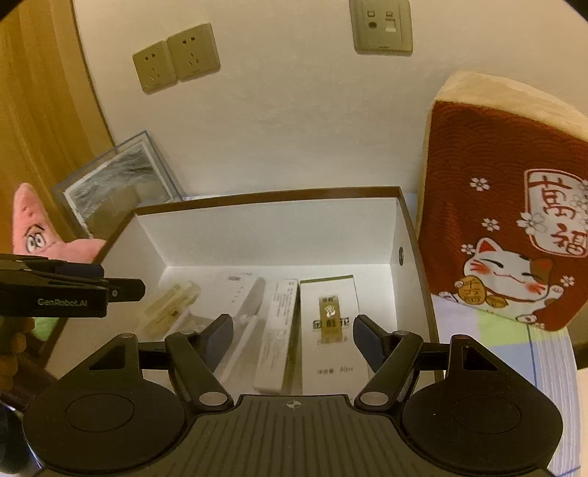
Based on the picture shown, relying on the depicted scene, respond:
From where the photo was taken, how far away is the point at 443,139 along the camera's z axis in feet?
0.60

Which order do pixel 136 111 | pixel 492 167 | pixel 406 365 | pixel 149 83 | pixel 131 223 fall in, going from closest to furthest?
pixel 406 365 < pixel 492 167 < pixel 131 223 < pixel 149 83 < pixel 136 111

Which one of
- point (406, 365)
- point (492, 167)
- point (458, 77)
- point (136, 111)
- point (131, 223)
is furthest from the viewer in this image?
point (136, 111)

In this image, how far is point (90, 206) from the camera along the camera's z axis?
0.40m

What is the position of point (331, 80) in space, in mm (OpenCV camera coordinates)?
(56, -256, 345)

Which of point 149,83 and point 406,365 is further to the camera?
point 149,83

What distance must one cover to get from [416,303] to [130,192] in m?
0.50

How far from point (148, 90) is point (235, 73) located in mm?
180

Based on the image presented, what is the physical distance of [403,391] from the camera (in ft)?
0.21

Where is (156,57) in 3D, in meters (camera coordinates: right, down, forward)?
(-0.238, -0.341, 0.341)

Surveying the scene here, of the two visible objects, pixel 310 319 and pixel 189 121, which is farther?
pixel 189 121

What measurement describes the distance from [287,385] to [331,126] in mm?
370

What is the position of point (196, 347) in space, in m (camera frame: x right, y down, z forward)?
(-0.035, 0.034, 0.091)

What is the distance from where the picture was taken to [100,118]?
0.43 metres

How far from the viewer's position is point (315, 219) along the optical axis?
0.30m

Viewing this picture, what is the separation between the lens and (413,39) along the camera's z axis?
0.884 ft

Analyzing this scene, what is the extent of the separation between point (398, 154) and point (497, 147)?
10.32 inches

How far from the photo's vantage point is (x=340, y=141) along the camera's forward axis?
41.5 cm

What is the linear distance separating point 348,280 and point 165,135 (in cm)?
43.5

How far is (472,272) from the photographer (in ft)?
0.79

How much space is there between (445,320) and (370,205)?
6.09 inches

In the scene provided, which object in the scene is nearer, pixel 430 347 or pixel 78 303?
pixel 430 347

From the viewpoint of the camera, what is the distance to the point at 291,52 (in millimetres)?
325
